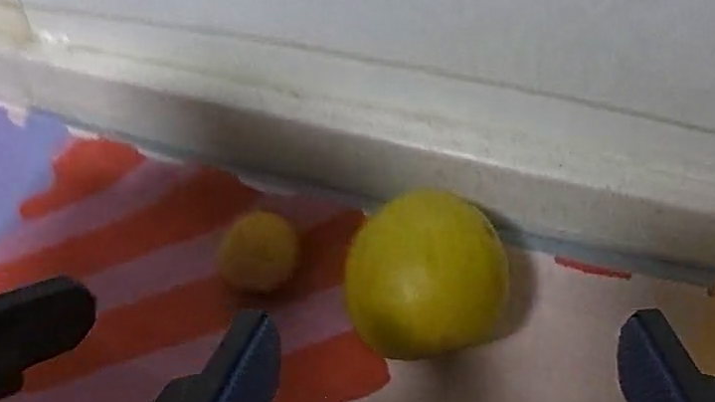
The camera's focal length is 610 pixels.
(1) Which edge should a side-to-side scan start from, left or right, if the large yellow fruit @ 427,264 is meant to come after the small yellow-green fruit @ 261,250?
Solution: left
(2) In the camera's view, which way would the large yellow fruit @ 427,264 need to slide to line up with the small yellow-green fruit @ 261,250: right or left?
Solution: left
